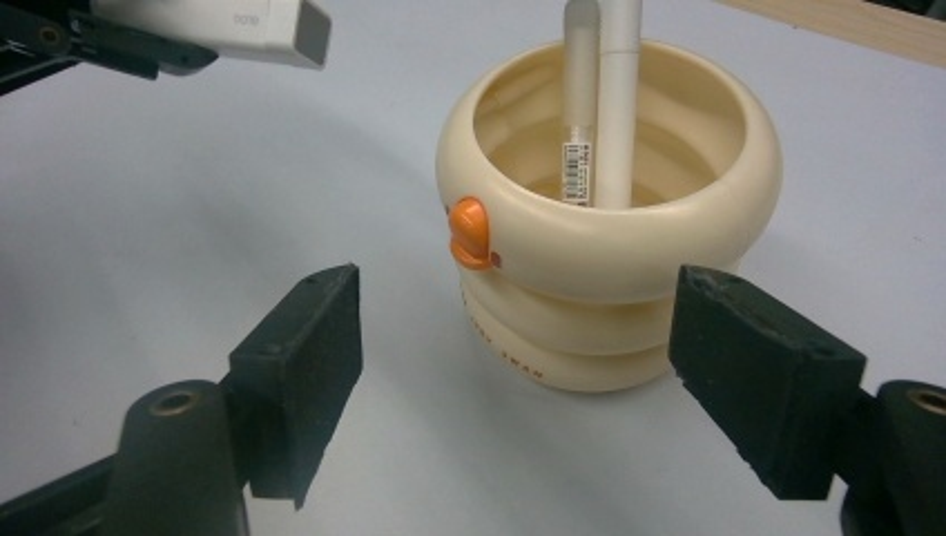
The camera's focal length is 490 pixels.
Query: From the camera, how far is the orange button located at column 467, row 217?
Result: 13.1 centimeters
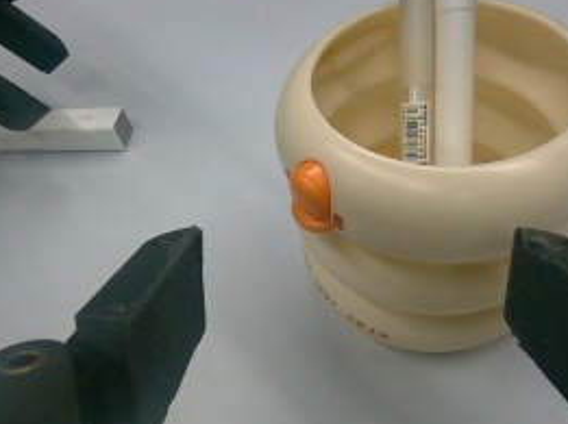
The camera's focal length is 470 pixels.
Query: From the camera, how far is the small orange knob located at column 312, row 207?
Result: 13.0 centimeters
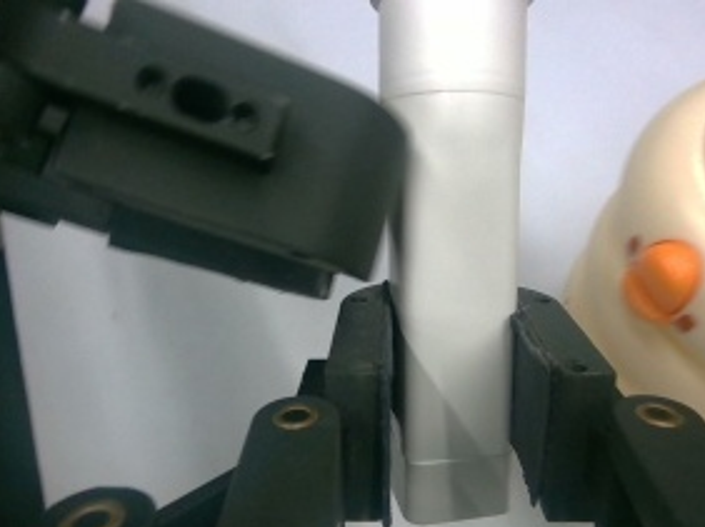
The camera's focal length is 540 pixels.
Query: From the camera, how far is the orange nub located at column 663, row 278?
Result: 12.2 centimeters
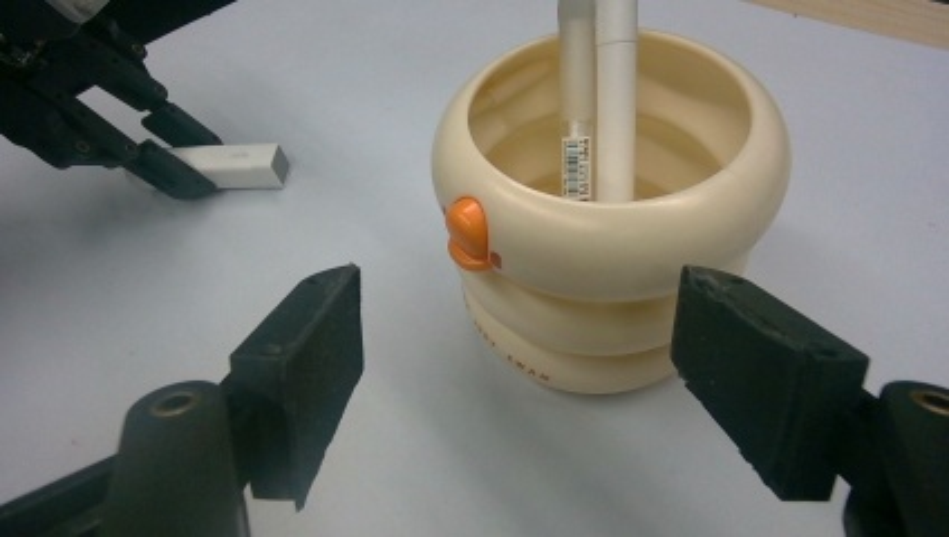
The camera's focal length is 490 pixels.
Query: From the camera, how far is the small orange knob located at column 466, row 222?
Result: 12.7 centimeters
